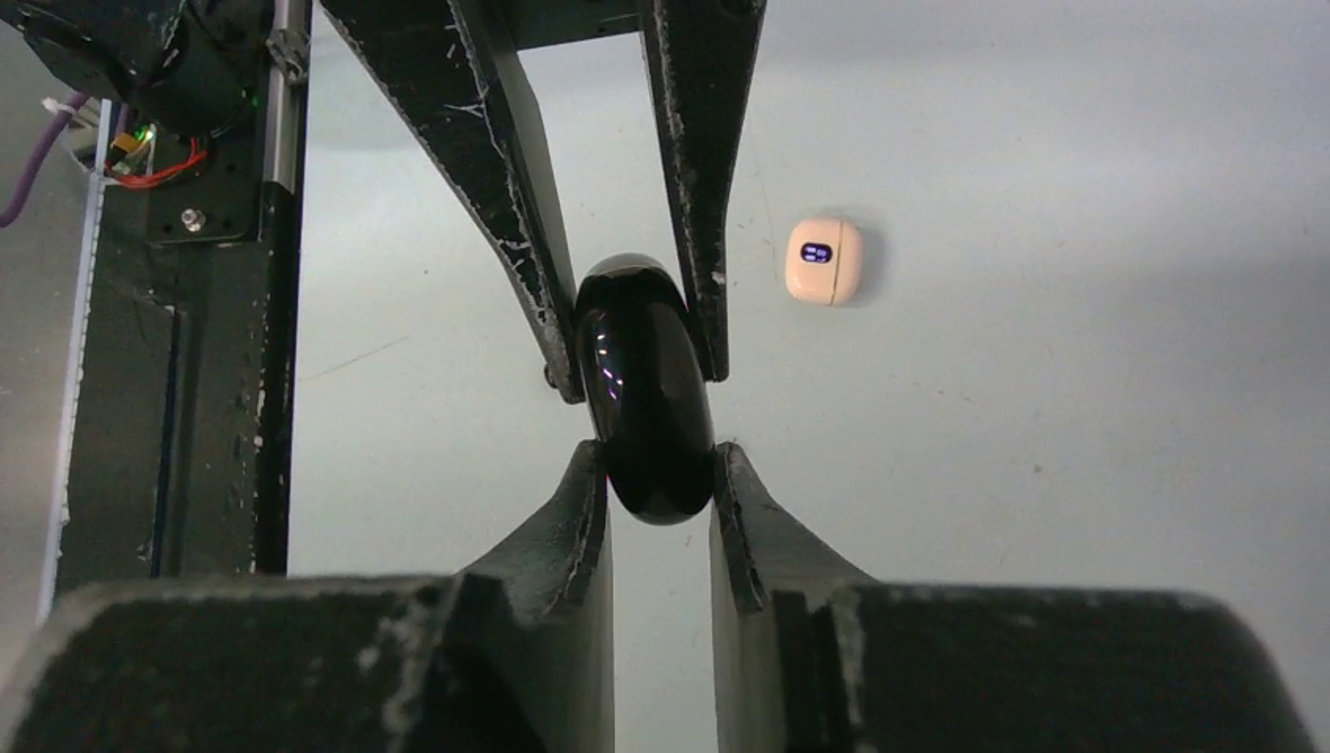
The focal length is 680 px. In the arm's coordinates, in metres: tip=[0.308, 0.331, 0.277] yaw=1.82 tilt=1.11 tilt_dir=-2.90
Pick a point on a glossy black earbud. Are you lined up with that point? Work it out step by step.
Glossy black earbud: at (643, 383)
Going straight down, the gripper lands at: (668, 456)
Error right in the picture ~ -0.005 m
Error up in the picture ~ 0.010 m
Picture right, in the arm's axes = (cos(yaw), sin(yaw)) = (cos(1.82), sin(1.82)) = (-0.247, 0.969)
Picture up, in the arm's axes = (-sin(yaw), cos(yaw)) = (-0.969, -0.247)
Move = error right * picture right + error up * picture up = -0.005 * (-0.247, 0.969) + 0.010 * (-0.969, -0.247) = (-0.008, -0.007) m
New position = tip + move = (0.308, 0.331) + (-0.008, -0.007) = (0.300, 0.324) m
Distance to move = sqrt((-0.008)**2 + (-0.007)**2) = 0.011 m
Lined up (within 0.02 m)? 0.011 < 0.02, so yes
